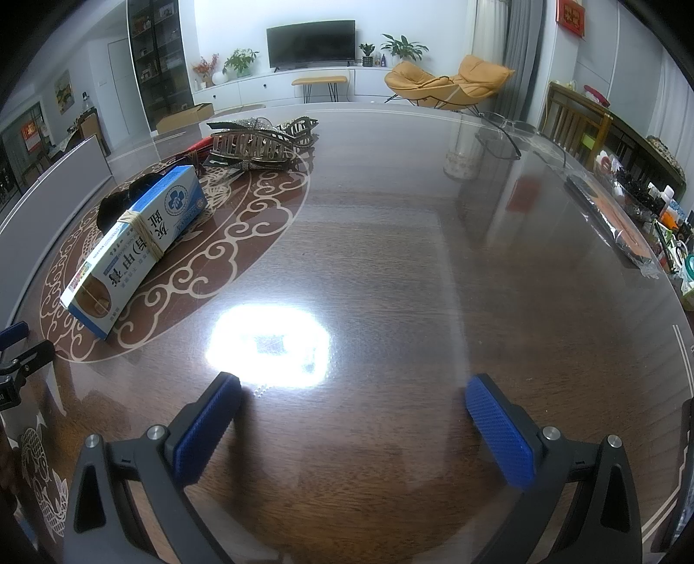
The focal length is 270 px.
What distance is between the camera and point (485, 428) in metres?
0.083

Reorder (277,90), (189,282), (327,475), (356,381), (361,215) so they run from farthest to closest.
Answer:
1. (277,90)
2. (361,215)
3. (189,282)
4. (356,381)
5. (327,475)

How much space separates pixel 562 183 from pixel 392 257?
30.1cm

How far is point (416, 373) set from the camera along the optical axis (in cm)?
11.7

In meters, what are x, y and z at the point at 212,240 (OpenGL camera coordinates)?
(-0.102, 0.042, -0.173)

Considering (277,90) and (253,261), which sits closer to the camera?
(253,261)

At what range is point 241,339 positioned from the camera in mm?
126

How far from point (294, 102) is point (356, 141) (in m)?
2.766

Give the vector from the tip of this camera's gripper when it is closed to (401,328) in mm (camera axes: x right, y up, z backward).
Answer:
(23, 22, -2)

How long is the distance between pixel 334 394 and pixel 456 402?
0.180ft

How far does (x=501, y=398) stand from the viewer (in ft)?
0.265

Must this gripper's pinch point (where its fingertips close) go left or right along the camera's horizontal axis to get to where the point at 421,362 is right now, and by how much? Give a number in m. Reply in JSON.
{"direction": "right", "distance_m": 0.032}

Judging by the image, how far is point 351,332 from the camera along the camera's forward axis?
5.11 inches

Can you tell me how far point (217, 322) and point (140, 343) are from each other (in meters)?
0.057

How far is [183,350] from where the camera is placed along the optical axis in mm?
121

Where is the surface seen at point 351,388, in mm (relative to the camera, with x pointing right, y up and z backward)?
(0, -40, -113)

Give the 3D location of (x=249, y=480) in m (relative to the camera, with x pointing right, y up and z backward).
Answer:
(-0.043, -0.076, -0.086)

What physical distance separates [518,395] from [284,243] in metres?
0.162

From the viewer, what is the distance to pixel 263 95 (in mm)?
2134

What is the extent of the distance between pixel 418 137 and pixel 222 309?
0.300 metres

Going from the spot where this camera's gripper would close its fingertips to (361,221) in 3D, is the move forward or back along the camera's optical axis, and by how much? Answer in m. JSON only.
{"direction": "forward", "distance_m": 0.050}

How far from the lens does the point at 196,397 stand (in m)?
0.106

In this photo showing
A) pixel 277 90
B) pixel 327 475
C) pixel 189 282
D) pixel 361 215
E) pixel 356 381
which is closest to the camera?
pixel 327 475

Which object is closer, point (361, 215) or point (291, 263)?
point (291, 263)

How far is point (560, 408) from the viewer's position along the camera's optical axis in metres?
0.099

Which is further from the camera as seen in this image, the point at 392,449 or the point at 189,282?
the point at 189,282

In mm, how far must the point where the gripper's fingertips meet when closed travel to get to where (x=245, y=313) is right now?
65
